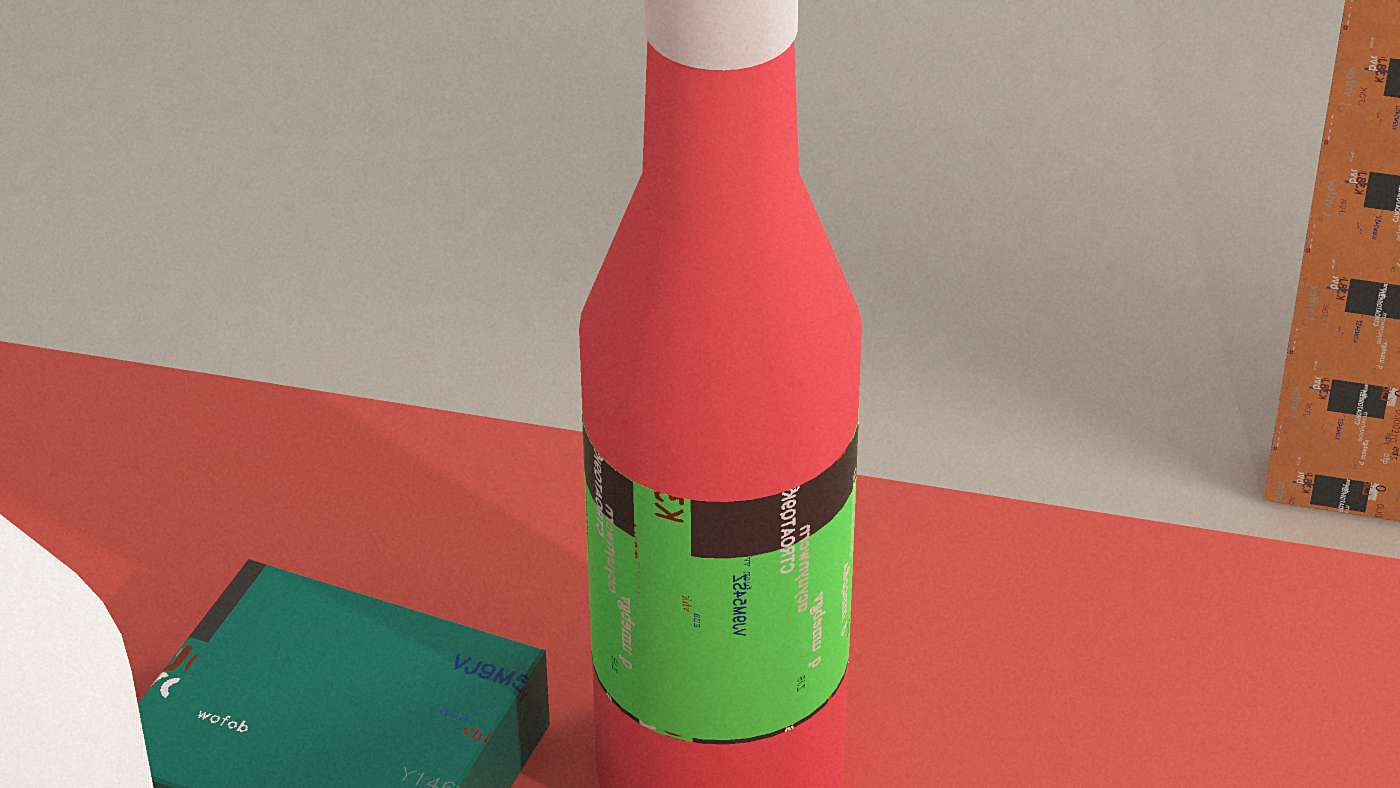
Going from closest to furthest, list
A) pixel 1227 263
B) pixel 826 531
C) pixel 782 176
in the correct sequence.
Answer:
pixel 782 176, pixel 826 531, pixel 1227 263

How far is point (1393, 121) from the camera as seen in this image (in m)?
1.827

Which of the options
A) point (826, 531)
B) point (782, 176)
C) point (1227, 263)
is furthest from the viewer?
point (1227, 263)

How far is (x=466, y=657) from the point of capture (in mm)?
707

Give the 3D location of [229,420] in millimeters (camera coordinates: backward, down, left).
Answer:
(-814, 7, 129)

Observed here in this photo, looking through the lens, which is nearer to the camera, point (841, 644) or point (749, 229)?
point (749, 229)

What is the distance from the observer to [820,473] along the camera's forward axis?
62.7 centimetres

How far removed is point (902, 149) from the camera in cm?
236.5

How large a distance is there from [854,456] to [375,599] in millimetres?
143

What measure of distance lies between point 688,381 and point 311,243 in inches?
67.06

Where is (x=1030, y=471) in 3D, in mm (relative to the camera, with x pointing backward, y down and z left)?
(-2078, 54, -232)

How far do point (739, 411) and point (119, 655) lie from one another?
207 mm

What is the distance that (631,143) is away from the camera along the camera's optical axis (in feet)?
7.785

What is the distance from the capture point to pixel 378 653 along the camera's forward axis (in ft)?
2.324

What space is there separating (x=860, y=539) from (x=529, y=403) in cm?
136.8

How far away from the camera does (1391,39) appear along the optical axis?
70.47 inches

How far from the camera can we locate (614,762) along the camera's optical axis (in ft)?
2.275

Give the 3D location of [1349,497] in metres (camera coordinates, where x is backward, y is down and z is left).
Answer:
(-2.030, 0.071, -0.445)

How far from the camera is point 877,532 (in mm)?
779

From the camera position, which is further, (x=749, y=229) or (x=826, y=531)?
(x=826, y=531)

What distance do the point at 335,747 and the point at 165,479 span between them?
0.138 m

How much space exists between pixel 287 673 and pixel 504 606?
0.074m
